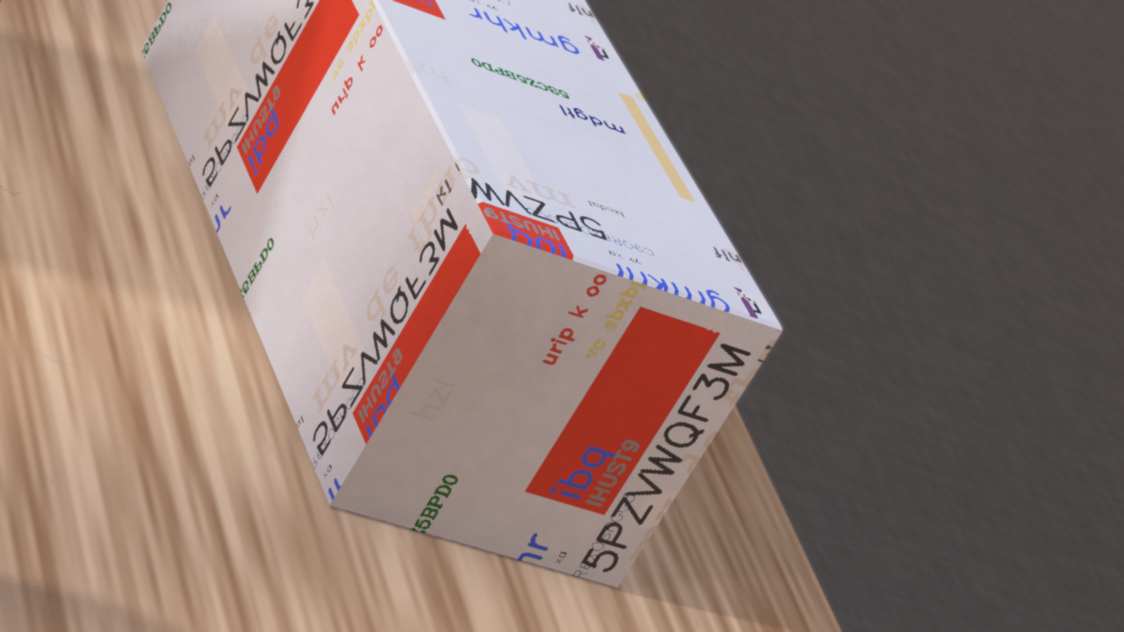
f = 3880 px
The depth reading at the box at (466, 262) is 0.78 meters.
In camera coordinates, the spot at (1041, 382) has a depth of 3.13 meters.
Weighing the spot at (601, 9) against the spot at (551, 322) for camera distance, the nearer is the spot at (551, 322).
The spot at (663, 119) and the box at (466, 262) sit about 2.41 meters from each other.
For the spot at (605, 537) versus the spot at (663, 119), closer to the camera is the spot at (605, 537).
